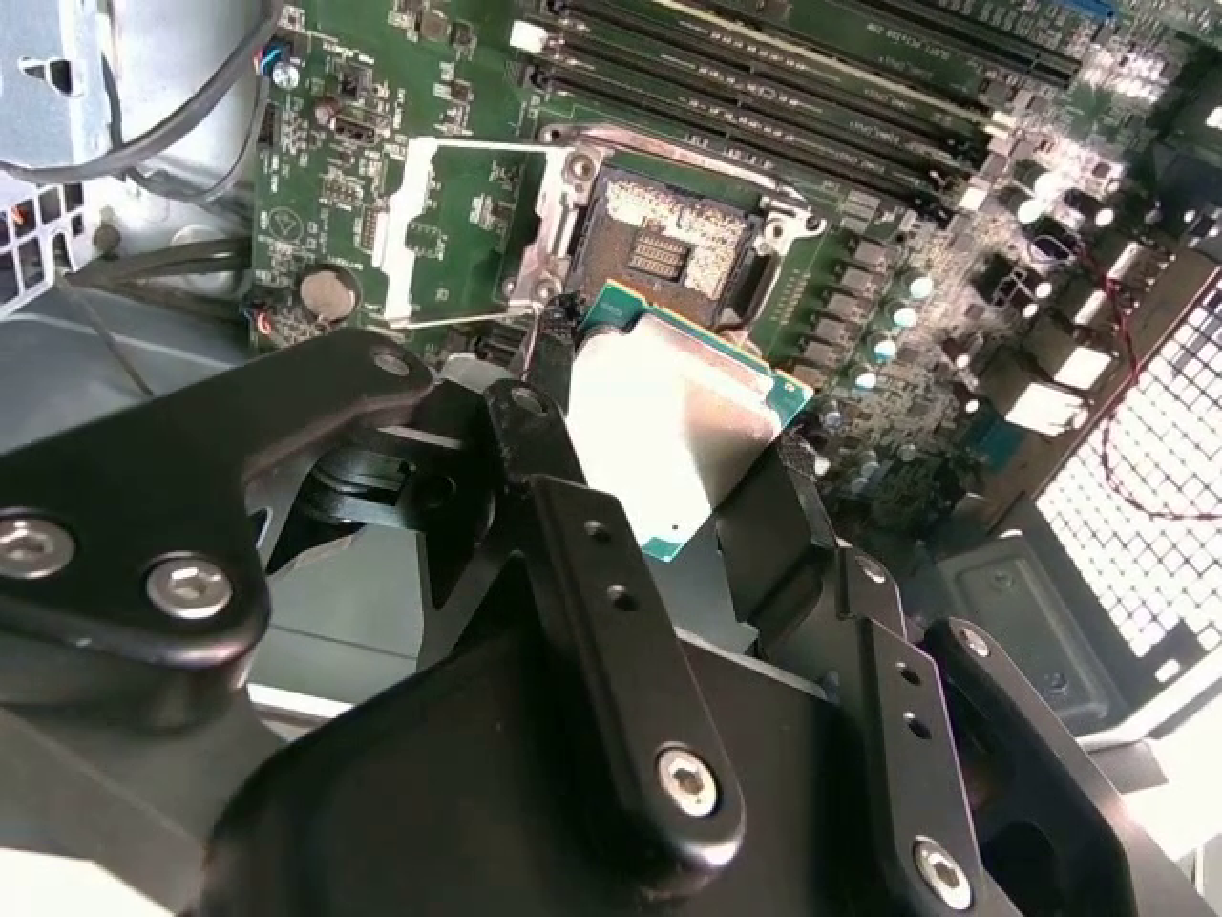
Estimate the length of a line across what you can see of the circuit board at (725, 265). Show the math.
Real size ≈ 32.2 cm
Opposite edges: (254, 265), (1165, 265)
Size in the image = 1165 - 254 = 911 px
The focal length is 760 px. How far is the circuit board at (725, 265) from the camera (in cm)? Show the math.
Distance from the camera = focal length × real size / size in the image = 760 × 32.2 / 911 = 26.9 cm
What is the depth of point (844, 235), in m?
0.267
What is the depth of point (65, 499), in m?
0.066
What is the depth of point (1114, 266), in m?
0.255
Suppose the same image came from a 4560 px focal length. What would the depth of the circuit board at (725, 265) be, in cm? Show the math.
Distance from the camera = focal length × real size / size in the image = 4560 × 32.2 / 911 = 161.2 cm
